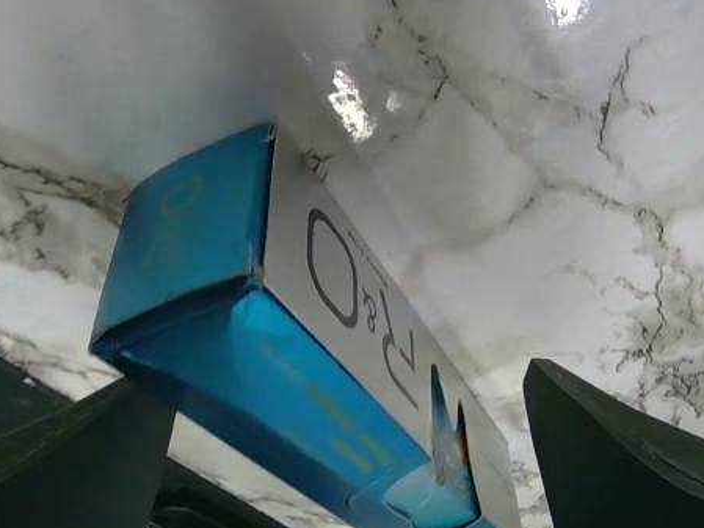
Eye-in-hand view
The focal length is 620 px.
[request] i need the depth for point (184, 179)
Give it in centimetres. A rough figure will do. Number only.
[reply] 14
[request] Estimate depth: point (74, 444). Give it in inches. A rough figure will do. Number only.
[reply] 4
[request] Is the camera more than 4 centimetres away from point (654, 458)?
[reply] yes
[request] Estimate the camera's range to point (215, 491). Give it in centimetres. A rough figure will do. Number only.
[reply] 29
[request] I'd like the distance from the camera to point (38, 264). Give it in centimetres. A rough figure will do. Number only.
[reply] 17
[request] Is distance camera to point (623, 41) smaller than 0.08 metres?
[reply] no
